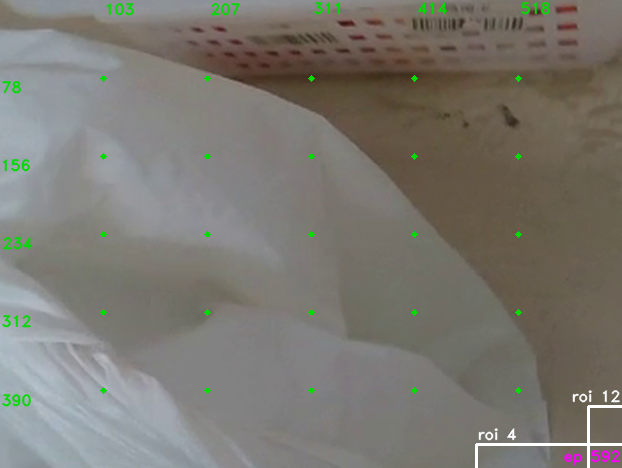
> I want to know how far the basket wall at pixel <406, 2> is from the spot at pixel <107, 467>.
approx. 15.7 cm
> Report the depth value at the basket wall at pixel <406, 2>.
approx. 20.6 cm
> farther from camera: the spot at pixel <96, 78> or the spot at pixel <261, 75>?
the spot at pixel <261, 75>
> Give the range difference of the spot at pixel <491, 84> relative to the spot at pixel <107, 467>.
approx. 19.8 cm
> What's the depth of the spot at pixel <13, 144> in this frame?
approx. 12.3 cm
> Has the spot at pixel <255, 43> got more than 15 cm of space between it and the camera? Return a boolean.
true
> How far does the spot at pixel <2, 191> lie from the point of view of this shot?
approx. 11.9 cm
